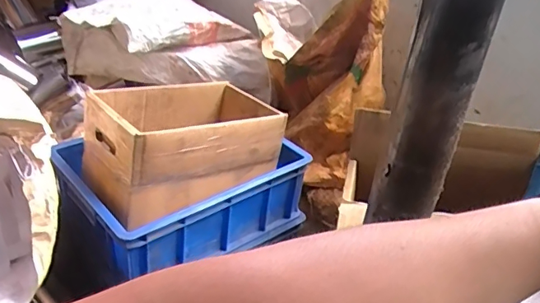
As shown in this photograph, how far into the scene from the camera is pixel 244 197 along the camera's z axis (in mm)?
851

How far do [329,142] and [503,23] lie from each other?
0.433m

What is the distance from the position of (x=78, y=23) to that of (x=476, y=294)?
1206mm

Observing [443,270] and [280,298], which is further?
[443,270]

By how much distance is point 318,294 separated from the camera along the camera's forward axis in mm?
234

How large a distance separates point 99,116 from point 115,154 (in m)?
0.094

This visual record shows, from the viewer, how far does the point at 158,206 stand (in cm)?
83.1

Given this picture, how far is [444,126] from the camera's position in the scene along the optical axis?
1.424 ft

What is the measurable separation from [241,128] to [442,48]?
48.7 centimetres

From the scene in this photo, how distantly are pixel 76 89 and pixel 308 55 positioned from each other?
2.503 feet

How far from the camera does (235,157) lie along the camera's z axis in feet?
2.847

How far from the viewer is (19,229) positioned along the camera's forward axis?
2.326 feet

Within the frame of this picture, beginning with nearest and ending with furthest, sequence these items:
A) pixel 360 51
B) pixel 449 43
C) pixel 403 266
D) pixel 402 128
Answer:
1. pixel 403 266
2. pixel 449 43
3. pixel 402 128
4. pixel 360 51

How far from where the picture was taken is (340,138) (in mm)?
1136

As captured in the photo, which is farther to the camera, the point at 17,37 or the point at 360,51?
the point at 17,37

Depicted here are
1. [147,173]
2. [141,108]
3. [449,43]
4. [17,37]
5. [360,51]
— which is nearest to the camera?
[449,43]

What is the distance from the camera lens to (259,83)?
1.291m

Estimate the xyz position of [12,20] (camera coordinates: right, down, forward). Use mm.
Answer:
(-798, -405, 1527)

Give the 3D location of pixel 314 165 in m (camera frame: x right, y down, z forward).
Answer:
(0.106, 0.035, 1.189)

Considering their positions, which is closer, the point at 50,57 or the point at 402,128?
the point at 402,128

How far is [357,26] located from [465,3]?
0.702 meters

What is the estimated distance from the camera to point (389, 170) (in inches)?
18.75

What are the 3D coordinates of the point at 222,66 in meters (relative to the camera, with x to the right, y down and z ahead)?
(-0.127, -0.228, 1.317)
